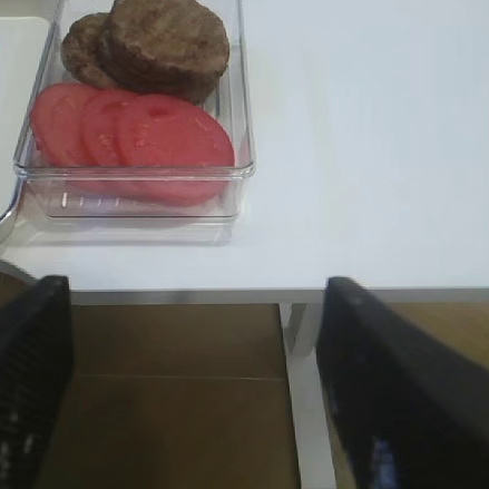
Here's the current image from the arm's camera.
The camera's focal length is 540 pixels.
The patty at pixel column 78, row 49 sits 29.6 cm from the gripper's fingertips.
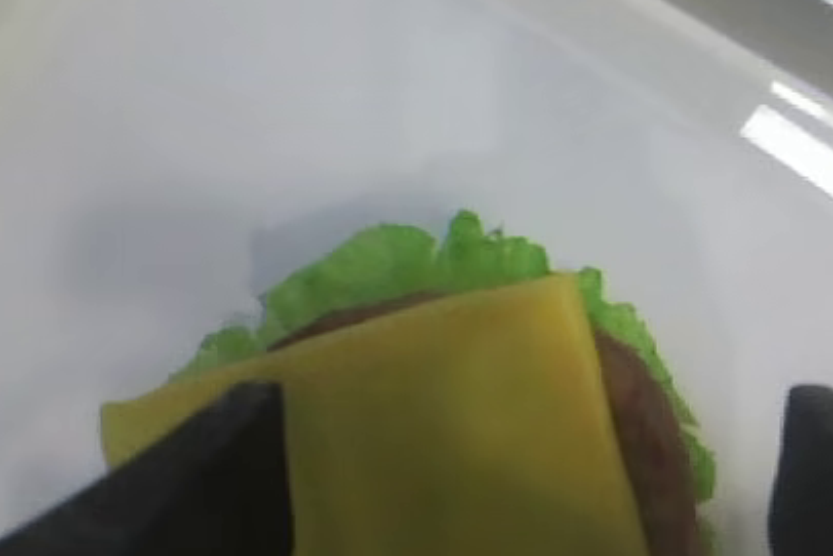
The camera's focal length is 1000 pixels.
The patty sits 4.3 cm from the gripper's fingertips.
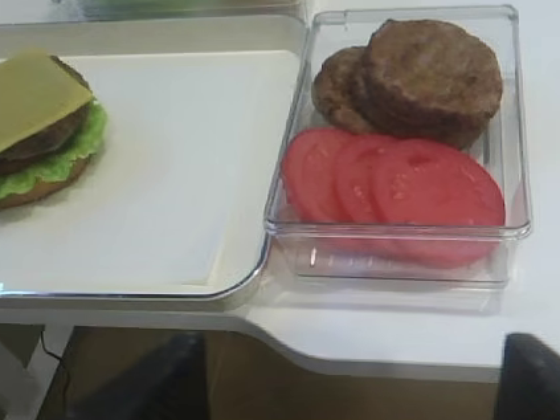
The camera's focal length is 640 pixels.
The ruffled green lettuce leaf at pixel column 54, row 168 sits 34.8 cm from the gripper's fingertips.
